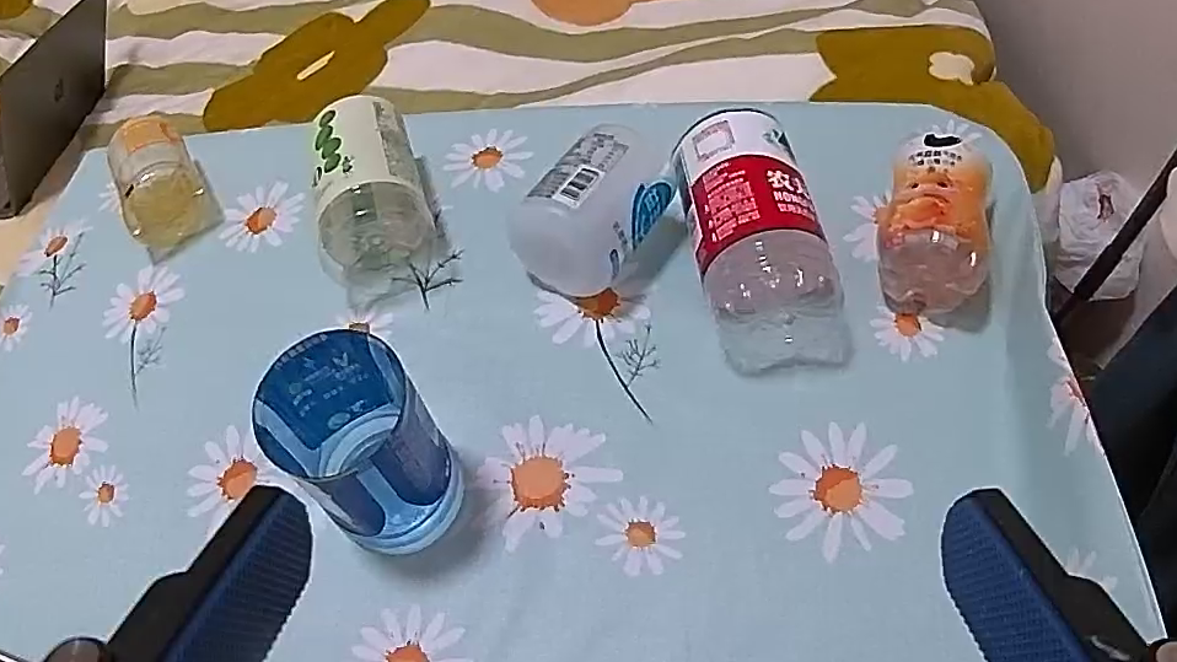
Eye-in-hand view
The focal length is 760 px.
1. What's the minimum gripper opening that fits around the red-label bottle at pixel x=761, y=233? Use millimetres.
61 mm
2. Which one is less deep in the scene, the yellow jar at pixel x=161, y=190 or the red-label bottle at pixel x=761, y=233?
the red-label bottle
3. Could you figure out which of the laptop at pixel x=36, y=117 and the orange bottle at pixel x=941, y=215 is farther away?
the laptop
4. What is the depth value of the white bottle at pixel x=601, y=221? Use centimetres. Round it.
36 cm
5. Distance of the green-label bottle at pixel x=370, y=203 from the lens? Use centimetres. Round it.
37 cm
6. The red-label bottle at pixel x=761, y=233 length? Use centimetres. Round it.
14 cm
